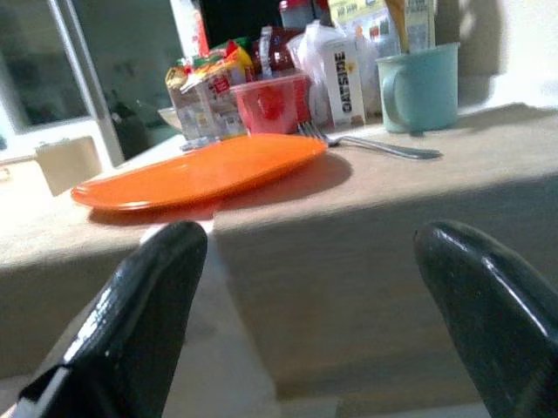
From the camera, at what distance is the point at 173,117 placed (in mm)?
820

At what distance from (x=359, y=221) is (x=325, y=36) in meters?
0.364

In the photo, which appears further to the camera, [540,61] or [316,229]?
[540,61]

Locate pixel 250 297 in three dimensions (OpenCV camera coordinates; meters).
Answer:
(-0.019, 0.057, 0.222)

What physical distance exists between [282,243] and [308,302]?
4.6 cm

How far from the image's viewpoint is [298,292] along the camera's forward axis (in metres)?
0.222

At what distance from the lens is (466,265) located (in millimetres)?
77

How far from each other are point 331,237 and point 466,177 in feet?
0.298

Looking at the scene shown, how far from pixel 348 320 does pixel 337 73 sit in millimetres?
358

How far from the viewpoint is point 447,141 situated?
0.307m

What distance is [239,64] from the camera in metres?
0.588

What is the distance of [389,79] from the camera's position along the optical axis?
0.347 m

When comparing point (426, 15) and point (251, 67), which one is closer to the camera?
point (426, 15)

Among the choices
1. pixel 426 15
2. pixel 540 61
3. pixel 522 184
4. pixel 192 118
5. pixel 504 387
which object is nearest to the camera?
pixel 504 387

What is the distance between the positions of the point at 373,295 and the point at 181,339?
165mm

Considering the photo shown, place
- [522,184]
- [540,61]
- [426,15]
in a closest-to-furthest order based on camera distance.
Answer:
[522,184] < [540,61] < [426,15]

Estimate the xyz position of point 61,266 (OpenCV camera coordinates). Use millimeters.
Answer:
(-132, 36, 210)

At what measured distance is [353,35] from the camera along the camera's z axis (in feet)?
1.535

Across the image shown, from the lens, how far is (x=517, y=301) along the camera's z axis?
0.204 ft

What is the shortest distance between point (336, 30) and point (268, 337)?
41.5cm

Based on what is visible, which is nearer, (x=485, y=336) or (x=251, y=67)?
(x=485, y=336)

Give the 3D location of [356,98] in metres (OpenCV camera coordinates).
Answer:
(0.104, -0.150, 0.488)

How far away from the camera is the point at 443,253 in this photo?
8.5cm
